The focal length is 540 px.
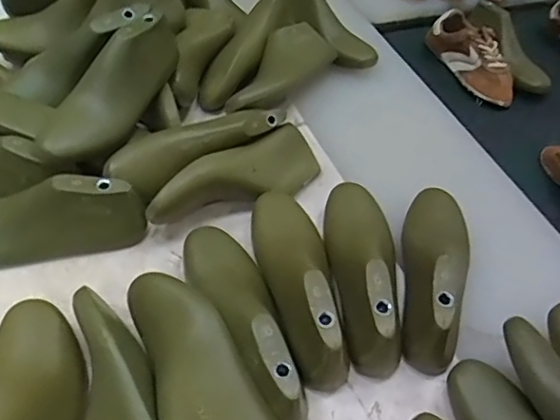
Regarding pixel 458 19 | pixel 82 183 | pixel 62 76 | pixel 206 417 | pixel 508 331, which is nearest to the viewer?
pixel 206 417

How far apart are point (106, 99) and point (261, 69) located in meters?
0.30

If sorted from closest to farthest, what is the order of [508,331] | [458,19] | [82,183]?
[508,331], [82,183], [458,19]

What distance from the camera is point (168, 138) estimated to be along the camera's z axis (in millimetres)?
638

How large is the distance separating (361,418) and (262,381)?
106mm

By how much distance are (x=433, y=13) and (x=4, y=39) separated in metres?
0.76

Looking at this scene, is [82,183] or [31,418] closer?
[31,418]

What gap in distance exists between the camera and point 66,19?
29.50 inches

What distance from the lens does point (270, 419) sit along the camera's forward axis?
1.505 ft

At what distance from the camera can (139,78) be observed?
25.16 inches

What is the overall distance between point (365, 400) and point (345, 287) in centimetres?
11.1

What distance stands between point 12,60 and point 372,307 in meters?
0.65

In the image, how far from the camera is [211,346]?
1.562ft

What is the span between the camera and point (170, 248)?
24.57 inches

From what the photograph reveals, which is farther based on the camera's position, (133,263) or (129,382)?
(133,263)

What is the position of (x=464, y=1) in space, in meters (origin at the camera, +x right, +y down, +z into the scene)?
(0.372, -0.420, 1.079)

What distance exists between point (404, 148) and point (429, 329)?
1.345 ft

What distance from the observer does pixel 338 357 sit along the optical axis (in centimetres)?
47.7

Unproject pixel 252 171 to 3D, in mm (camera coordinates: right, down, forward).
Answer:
(-32, -45, 640)

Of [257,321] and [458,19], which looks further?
[458,19]

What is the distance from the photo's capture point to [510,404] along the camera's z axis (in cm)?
47.7

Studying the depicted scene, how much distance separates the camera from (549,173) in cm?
81.3

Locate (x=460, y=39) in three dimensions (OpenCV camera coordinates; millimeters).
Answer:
(332, -314, 987)
